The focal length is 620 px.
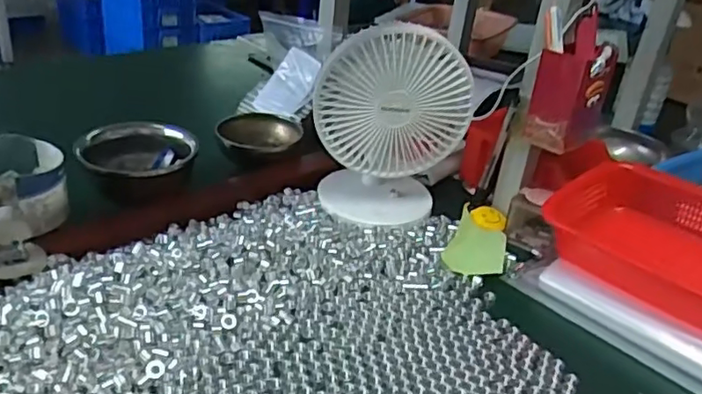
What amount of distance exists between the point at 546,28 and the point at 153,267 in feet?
1.438

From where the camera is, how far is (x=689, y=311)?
526 millimetres

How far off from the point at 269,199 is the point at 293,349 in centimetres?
23.3

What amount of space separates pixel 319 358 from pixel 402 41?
0.306 metres

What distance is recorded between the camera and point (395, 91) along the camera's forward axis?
24.45 inches

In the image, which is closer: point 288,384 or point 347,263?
point 288,384

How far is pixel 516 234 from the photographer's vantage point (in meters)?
0.721

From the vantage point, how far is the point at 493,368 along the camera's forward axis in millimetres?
510

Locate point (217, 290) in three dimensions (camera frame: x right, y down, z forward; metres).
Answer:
(-0.117, 0.082, 0.544)

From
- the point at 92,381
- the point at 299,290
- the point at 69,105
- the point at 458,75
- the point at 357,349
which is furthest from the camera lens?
the point at 69,105

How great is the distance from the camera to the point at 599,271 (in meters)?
0.590

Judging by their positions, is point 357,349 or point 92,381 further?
point 357,349

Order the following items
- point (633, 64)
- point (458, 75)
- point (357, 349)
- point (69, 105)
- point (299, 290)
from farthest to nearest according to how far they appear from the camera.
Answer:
point (69, 105), point (633, 64), point (458, 75), point (299, 290), point (357, 349)

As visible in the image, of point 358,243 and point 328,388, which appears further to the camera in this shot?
point 358,243

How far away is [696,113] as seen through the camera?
1043 mm

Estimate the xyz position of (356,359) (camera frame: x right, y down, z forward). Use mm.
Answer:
(5, 132, 505)

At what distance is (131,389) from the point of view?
1.482ft

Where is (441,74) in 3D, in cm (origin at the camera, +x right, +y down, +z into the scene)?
(9.2, -12.5, 63.0)

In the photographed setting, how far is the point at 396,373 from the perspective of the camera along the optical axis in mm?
495

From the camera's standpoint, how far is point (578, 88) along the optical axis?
59.9 centimetres

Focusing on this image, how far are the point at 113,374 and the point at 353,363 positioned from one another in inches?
7.17

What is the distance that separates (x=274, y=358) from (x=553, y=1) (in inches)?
16.78

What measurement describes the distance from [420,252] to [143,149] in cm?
33.2
